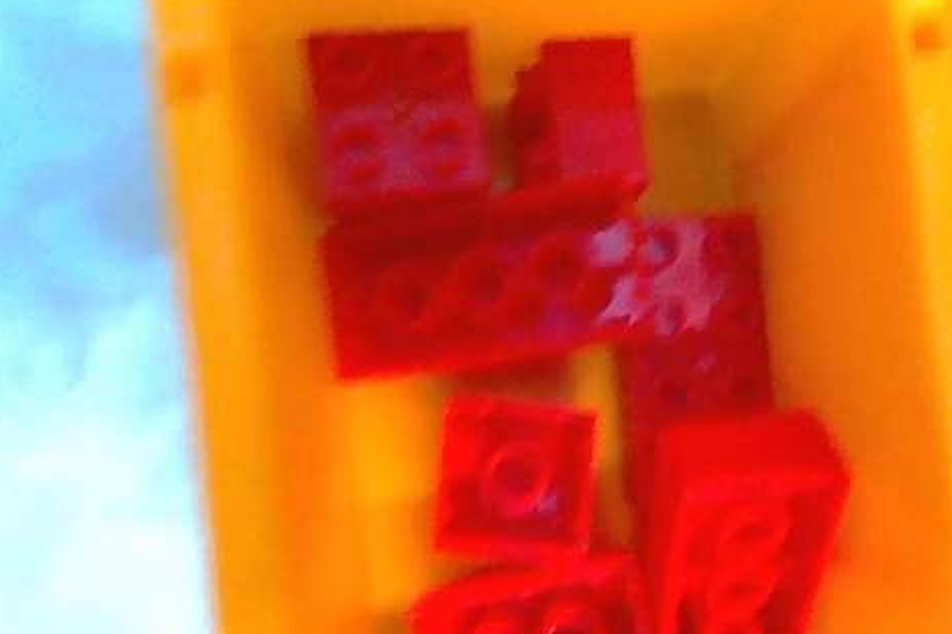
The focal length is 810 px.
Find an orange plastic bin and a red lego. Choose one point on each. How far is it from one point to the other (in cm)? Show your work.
Orange plastic bin: at (789, 31), depth ≈ 15.8 cm
Red lego: at (400, 127), depth ≈ 14.9 cm
Gap across the image ≈ 7.8 cm
Depth gap = 15.8 - 14.9 = 0.9 cm
Total distance = sqrt(gap across the image^2 + depth gap^2) = sqrt(7.8^2 + 0.9^2) = 7.9 cm
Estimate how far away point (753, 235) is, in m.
0.179
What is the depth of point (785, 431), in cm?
15.2
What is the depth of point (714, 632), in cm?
16.7
